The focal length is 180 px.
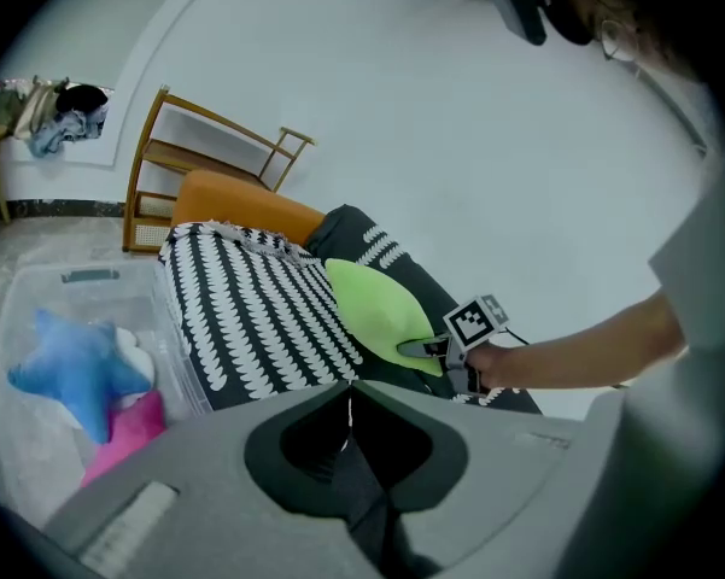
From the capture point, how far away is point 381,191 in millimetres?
805

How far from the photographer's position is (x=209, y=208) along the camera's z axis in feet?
1.25

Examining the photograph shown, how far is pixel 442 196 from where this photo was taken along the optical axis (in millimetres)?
698

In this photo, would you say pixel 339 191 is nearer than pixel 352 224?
No

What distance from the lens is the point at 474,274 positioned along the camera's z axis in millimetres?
668

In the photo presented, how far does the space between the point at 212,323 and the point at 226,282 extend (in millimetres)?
106

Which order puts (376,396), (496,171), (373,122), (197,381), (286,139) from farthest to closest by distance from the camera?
(286,139)
(373,122)
(496,171)
(197,381)
(376,396)

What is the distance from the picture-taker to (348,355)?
1.552ft

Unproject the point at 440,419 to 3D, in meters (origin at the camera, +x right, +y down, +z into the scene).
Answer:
(0.032, 0.052, 0.062)

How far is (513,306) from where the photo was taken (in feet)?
2.00

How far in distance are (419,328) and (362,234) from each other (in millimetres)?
540

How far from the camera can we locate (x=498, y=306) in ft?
0.87

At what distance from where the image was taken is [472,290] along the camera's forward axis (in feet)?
2.21

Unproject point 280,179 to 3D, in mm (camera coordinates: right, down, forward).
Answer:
(-443, -611, 861)

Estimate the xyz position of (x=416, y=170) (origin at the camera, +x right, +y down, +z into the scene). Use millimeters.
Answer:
(249, -533, 728)

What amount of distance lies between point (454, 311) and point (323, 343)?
316mm

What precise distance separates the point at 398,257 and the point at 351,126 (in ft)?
2.69

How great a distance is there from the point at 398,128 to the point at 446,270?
74.0 cm

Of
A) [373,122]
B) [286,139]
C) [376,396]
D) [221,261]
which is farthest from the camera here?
[286,139]

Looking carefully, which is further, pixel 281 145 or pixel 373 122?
pixel 281 145

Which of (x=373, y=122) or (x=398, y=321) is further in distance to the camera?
(x=373, y=122)

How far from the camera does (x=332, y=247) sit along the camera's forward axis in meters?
0.80
